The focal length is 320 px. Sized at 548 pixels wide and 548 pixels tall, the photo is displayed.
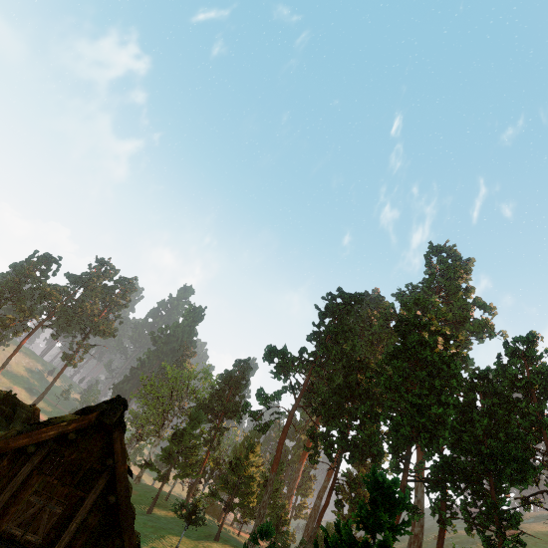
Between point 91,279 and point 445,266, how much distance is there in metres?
73.7

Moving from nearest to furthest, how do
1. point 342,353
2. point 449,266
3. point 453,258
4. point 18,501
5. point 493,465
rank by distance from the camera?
point 18,501 < point 493,465 < point 342,353 < point 449,266 < point 453,258

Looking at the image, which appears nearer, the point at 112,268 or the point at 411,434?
the point at 411,434

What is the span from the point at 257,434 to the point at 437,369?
42027mm

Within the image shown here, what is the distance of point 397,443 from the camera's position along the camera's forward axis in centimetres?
2910

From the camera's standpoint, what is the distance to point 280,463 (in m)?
48.1

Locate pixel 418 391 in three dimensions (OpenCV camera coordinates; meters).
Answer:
(14.25, 11.59, 30.34)

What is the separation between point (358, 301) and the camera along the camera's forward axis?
157 ft

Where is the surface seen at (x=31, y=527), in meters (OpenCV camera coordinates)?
(-6.94, 7.32, 9.13)

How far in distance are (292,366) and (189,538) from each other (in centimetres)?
2252

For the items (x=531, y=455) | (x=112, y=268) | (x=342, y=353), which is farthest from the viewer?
(x=112, y=268)

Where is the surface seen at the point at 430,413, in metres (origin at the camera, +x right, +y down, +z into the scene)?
(14.54, 13.04, 28.50)

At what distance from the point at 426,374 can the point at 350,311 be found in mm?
16767

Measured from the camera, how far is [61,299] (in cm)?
7138

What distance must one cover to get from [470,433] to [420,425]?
4.08m

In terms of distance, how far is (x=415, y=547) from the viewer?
1389 inches

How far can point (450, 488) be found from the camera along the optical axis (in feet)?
85.2

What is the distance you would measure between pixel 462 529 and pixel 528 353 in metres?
70.7

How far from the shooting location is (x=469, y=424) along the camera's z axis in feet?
87.0

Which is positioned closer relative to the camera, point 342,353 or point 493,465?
point 493,465

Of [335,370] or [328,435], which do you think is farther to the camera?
[335,370]

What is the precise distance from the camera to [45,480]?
9596mm

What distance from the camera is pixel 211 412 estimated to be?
53.1 m
